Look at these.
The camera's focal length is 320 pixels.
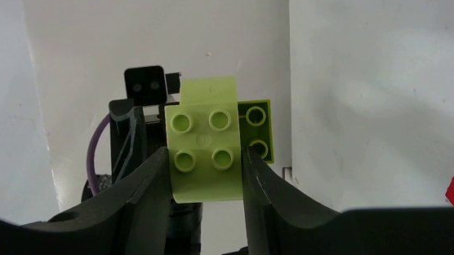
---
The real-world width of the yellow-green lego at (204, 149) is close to 3.2 cm.
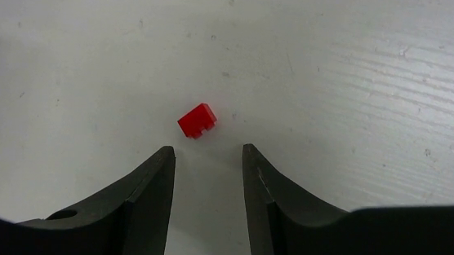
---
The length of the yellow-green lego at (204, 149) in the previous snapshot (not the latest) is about 5.8 cm.
